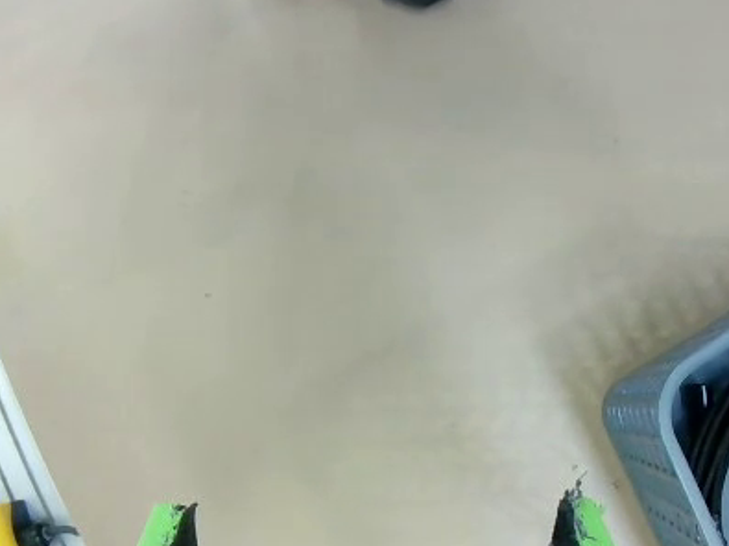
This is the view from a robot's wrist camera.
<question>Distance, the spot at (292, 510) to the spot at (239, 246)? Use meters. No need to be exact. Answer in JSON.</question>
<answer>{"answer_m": 0.15}</answer>
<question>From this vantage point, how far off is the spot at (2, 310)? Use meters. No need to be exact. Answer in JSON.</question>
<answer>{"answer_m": 0.38}</answer>
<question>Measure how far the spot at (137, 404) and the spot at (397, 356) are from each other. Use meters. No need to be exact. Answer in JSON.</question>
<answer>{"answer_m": 0.15}</answer>
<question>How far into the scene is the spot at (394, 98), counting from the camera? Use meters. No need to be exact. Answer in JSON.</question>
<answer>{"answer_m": 0.38}</answer>
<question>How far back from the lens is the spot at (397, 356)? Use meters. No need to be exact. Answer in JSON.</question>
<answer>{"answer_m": 0.36}</answer>
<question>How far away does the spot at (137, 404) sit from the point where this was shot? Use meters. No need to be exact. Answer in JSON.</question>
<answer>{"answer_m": 0.37}</answer>
